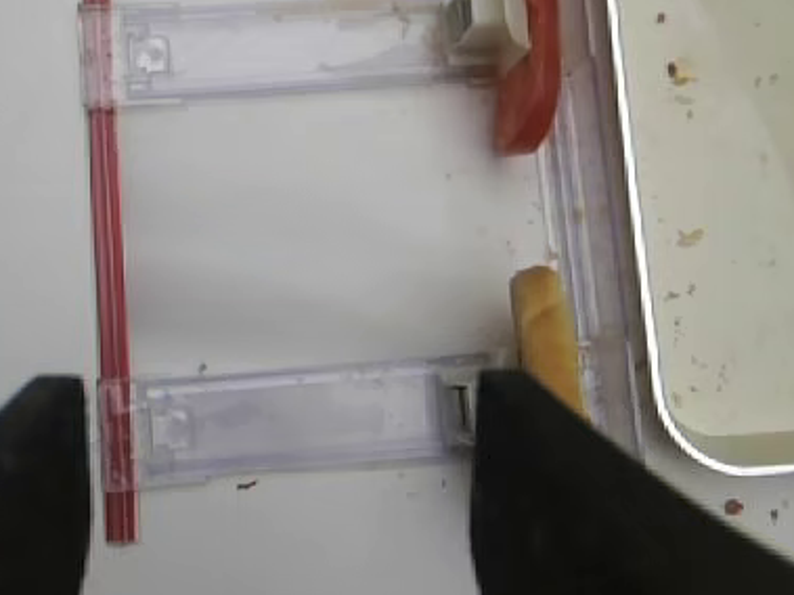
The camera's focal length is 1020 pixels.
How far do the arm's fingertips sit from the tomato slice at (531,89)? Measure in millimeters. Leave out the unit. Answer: 237
